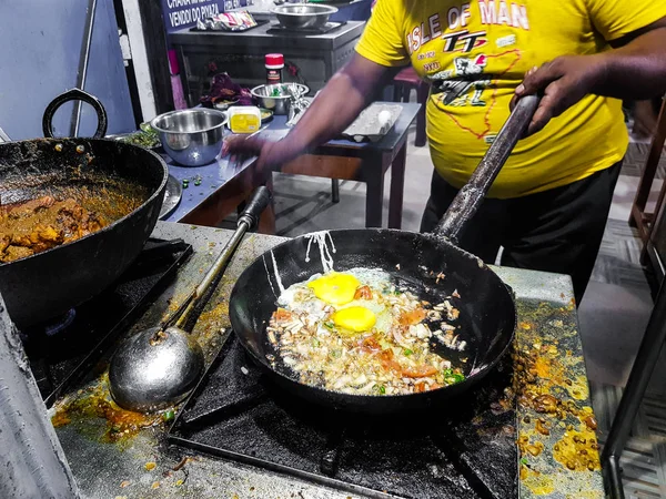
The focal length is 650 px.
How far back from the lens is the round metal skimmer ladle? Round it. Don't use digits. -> seventy-seven centimetres
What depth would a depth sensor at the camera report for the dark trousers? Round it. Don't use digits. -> one hundred twenty-one centimetres
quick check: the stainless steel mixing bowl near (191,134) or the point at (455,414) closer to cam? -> the point at (455,414)
